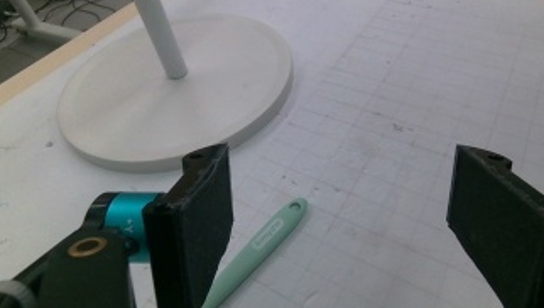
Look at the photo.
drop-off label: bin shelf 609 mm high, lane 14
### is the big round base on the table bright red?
no, it's white

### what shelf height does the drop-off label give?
609 mm

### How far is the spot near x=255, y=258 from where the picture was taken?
Around 21.4 centimetres

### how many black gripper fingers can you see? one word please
two

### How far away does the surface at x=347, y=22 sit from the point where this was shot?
Around 37.7 centimetres

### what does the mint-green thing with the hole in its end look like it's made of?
plastic or silicone

